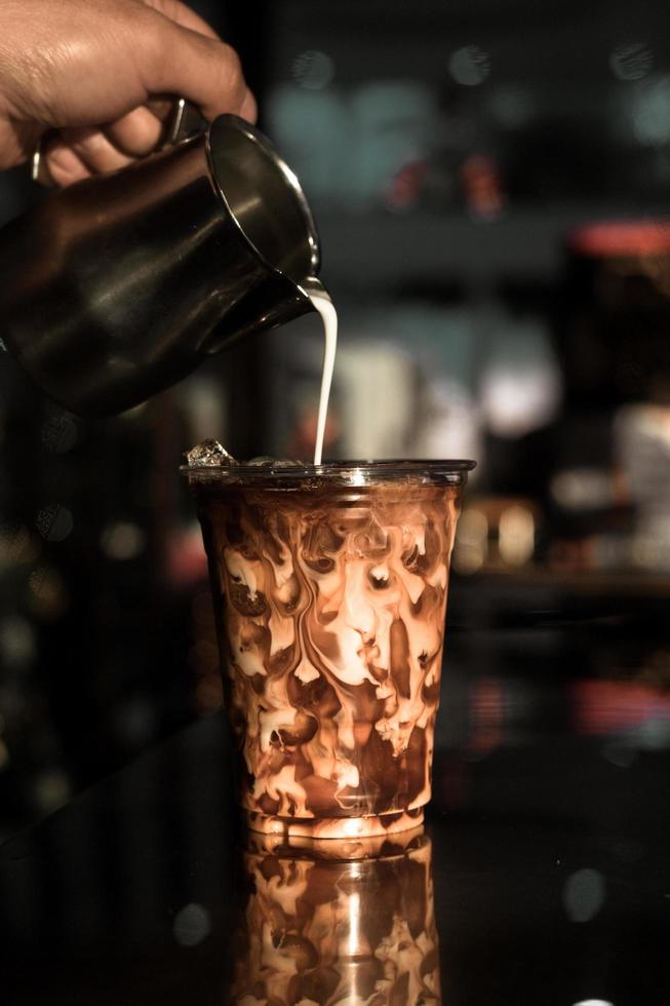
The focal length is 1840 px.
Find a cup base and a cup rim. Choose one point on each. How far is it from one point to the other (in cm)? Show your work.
Cup base: at (336, 825), depth ~ 58.0 cm
Cup rim: at (336, 472), depth ~ 57.4 cm
Difference across the image ~ 11.1 cm
Depth difference = 58.0 - 57.4 = 0.6 cm
Total distance = sqrt(difference across the image**2 + depth difference**2) = sqrt(11.1**2 + 0.6**2) = 11.1 cm
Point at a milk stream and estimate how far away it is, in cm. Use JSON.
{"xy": [328, 362], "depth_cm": 66.8}
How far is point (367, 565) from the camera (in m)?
0.58
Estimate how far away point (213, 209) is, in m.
0.70
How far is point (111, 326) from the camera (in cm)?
73.3
